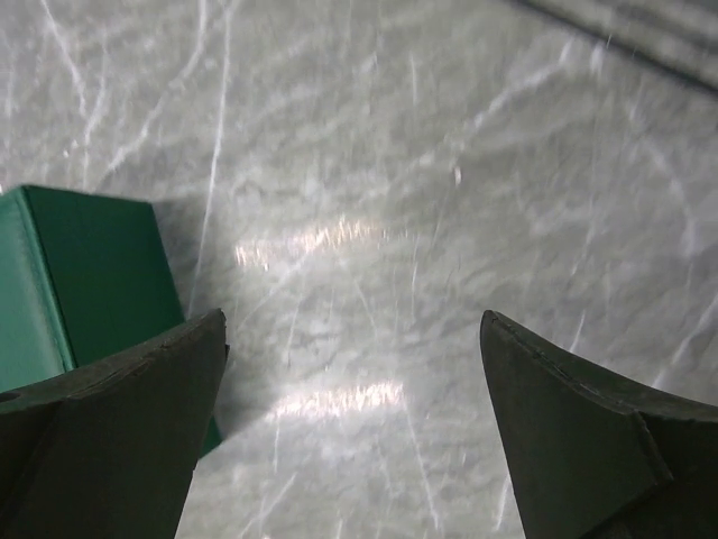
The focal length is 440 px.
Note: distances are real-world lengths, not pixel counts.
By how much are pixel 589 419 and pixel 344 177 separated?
20.9 cm

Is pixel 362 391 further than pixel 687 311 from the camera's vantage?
Yes

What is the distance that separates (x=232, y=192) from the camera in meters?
0.283

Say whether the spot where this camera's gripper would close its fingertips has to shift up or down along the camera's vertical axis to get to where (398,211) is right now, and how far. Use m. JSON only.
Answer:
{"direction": "up", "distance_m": 0.050}

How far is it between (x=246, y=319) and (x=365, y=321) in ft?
0.261

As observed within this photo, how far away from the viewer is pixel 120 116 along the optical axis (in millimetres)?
303

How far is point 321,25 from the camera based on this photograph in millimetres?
262

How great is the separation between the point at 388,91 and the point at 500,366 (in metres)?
0.182

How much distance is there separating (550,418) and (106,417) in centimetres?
8.8

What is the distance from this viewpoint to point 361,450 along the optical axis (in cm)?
26.8

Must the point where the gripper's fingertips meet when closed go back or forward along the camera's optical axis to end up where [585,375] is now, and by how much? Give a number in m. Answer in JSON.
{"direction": "back", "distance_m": 0.060}

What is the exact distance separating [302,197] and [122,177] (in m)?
0.136

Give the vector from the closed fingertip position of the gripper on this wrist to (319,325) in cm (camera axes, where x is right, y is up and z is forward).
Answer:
(-2.4, -1.7, 12.2)

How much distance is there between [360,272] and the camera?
26.3cm

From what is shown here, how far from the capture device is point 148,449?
97mm

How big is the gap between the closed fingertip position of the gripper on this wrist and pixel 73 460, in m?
0.089

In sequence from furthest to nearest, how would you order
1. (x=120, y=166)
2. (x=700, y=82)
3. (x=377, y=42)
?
(x=120, y=166)
(x=377, y=42)
(x=700, y=82)

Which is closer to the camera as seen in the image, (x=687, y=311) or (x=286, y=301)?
(x=687, y=311)

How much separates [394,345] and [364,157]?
11.1 cm

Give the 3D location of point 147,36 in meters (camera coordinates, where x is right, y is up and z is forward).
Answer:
(-0.148, 0.155, 0.294)

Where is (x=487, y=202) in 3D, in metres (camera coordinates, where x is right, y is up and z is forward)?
(0.066, 0.035, 0.242)

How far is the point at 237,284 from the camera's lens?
0.285 m

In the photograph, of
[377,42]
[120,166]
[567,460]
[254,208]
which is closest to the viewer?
[567,460]

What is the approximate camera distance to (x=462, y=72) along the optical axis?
0.242 m

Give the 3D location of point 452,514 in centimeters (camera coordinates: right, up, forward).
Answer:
(5.0, -14.5, 25.5)

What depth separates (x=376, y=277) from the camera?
261 mm

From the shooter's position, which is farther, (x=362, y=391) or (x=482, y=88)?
(x=362, y=391)
